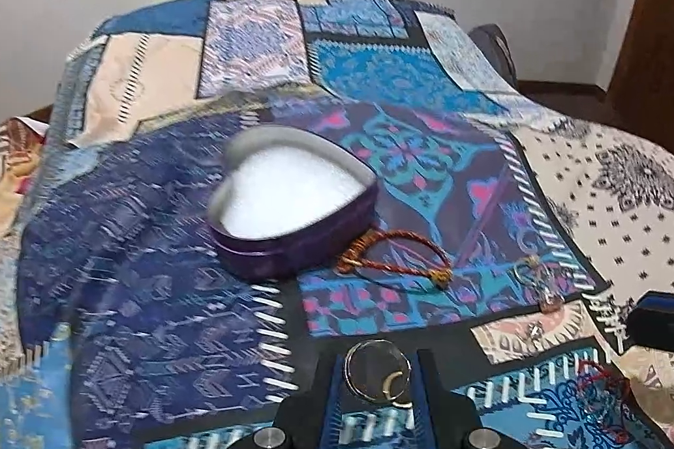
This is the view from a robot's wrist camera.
- Quick check: width of the purple-rimmed jewelry box?
- 9.3 cm.
- Checking: how far is the purple-rimmed jewelry box from my camera right now?
- 21.3 cm.
- Report the point-to-point distance between the patchwork bedspread at <128, 347> and the purple-rimmed jewelry box at <303, 249>.
- 10.9 cm.
- What distance separates the patchwork bedspread from the camera?
- 17.5 cm.
